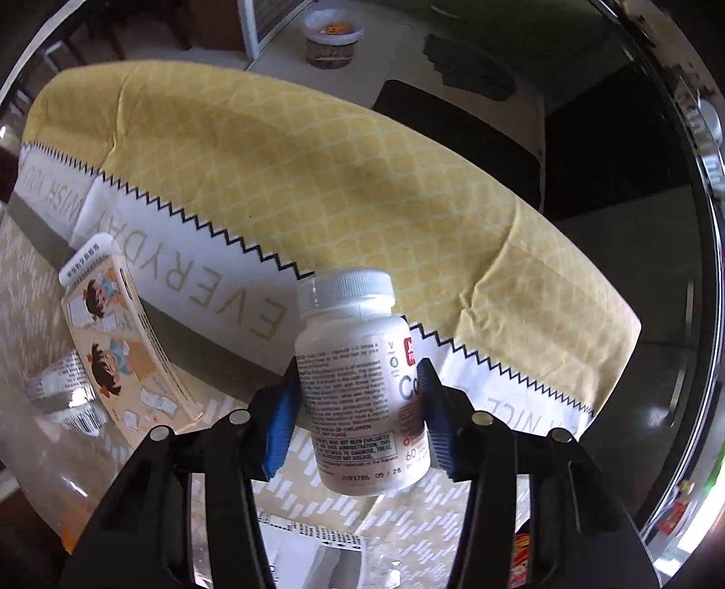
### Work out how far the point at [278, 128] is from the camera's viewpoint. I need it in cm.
around 8.8 cm

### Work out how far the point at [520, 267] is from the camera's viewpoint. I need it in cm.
around 10.4 cm

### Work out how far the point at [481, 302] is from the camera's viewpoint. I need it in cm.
around 11.2 cm

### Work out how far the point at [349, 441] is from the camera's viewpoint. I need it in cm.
around 8.4 cm

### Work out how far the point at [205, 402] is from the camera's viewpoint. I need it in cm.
around 10.7 cm

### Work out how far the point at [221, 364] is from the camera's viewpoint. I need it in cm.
around 10.9 cm

